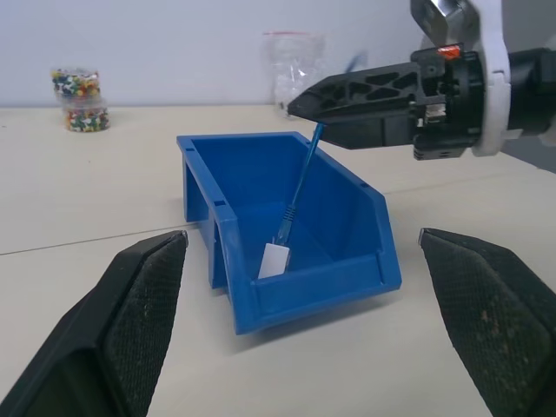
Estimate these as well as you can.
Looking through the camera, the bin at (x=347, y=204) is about 11 in away.
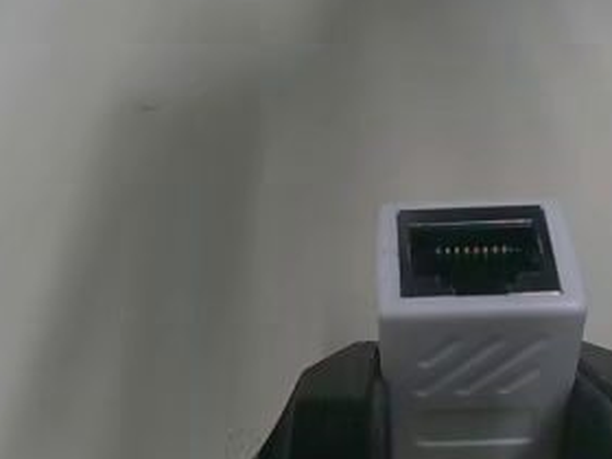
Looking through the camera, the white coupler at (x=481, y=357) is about 3 in away.
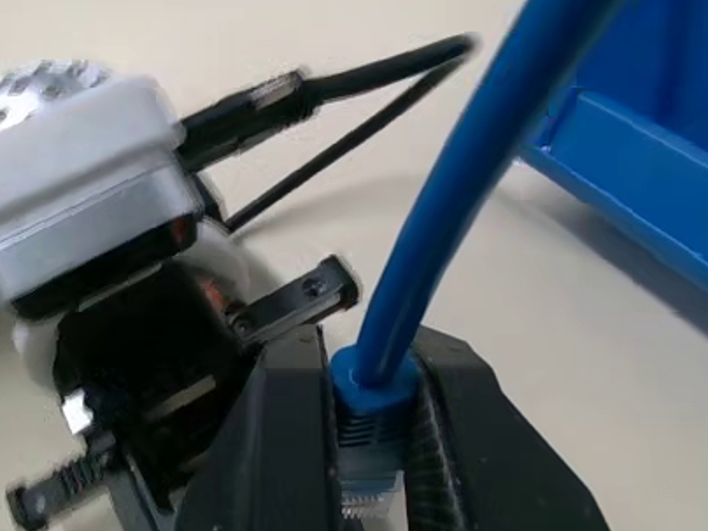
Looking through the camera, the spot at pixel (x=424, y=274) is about 3 in away.
